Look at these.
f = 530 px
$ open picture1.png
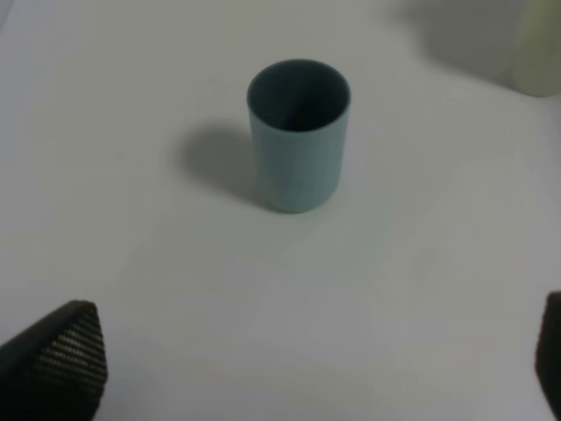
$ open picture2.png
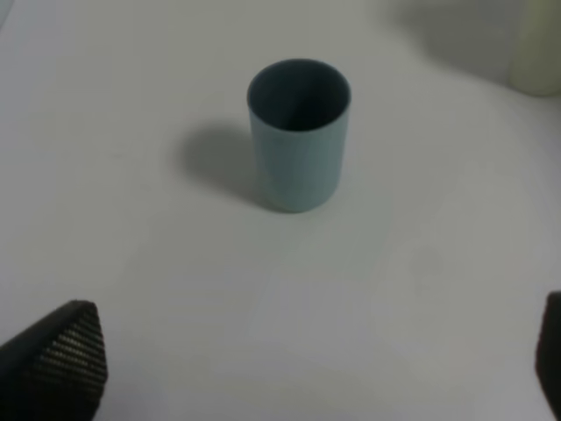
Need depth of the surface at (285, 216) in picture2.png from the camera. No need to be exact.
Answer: 39 cm
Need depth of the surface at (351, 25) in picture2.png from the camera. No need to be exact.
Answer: 50 cm
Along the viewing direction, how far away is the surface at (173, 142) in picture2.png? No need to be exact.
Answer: 43 cm
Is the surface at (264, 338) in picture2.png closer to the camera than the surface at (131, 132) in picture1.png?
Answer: yep
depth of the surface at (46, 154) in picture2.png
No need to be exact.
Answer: 42 cm
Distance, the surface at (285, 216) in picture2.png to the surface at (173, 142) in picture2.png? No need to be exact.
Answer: 11 cm
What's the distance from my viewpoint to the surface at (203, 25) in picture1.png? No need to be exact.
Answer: 51 cm
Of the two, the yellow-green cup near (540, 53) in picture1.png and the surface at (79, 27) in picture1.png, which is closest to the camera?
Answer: the yellow-green cup near (540, 53) in picture1.png
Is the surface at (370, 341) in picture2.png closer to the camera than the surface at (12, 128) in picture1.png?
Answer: yep
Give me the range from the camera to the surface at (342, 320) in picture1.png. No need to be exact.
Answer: 34 cm
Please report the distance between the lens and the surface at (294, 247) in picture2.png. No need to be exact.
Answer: 37 cm
